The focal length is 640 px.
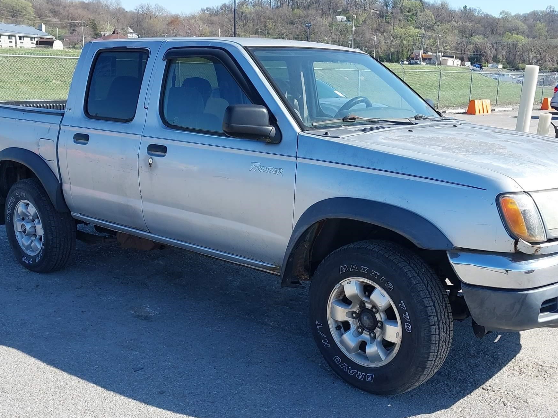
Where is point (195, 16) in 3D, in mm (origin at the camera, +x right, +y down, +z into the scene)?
(-6960, -16047, 54132)

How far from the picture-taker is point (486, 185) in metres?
3.17

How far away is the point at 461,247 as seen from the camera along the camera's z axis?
3248 mm

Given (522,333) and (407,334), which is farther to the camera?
(522,333)

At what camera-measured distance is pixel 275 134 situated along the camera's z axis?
3.96 metres

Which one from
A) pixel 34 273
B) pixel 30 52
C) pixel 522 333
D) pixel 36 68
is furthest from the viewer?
pixel 30 52

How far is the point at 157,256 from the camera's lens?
6.30 meters

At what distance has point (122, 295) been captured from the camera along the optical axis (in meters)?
5.26

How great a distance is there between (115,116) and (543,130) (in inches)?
271

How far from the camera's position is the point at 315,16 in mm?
43798

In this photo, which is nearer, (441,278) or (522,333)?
(441,278)

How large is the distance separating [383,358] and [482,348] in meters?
1.07

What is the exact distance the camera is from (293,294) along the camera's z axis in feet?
17.6

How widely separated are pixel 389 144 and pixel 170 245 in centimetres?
192

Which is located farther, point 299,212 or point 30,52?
point 30,52

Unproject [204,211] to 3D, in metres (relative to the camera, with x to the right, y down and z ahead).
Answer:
(-0.50, 0.02, 4.38)

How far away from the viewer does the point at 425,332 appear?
132 inches

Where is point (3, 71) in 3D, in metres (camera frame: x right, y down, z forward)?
(-17.22, -8.58, 40.87)

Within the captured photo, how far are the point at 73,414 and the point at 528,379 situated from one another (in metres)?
2.67

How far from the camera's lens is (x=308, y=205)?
381 cm

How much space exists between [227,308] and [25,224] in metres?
2.14

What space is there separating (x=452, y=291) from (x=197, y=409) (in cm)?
161

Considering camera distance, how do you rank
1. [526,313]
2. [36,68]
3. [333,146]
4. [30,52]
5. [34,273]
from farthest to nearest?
1. [30,52]
2. [36,68]
3. [34,273]
4. [333,146]
5. [526,313]
